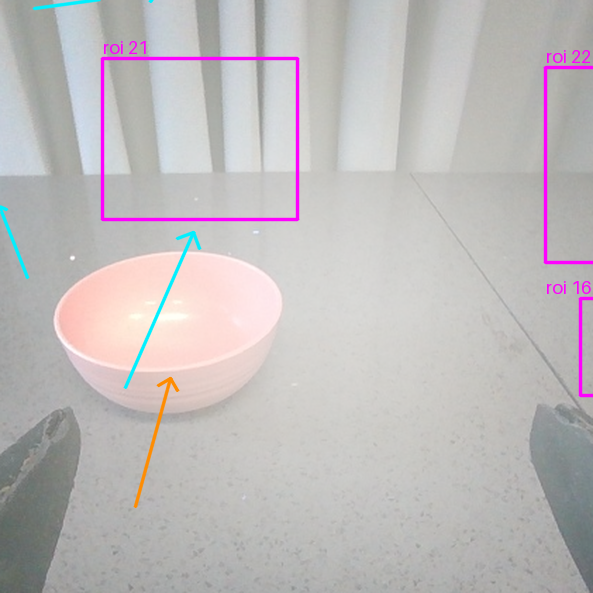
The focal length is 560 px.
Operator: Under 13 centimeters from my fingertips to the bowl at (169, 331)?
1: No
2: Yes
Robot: 1: No
